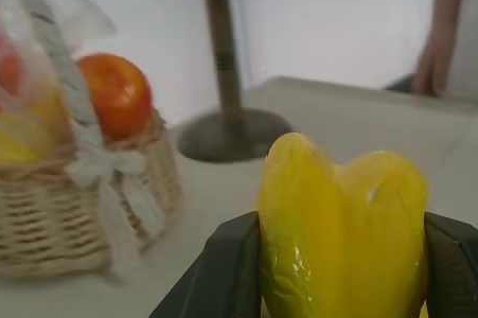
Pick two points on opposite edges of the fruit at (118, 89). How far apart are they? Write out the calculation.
Real span ≈ 7.3 cm
Opposite edges: (106, 54), (135, 134)
Apparent span = √((135 - 106)² + (134 - 54)²) = 85 px
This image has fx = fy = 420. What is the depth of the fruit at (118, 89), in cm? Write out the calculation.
Depth = focal length × real span / apparent span = 420 × 7.3 / 85 = 36.1 cm
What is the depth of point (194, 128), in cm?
61.9
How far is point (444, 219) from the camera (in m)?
0.087
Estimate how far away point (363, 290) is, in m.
0.078
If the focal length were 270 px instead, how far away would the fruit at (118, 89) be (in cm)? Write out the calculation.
Depth = focal length × real span / apparent span = 270 × 7.3 / 85 = 23.2 cm
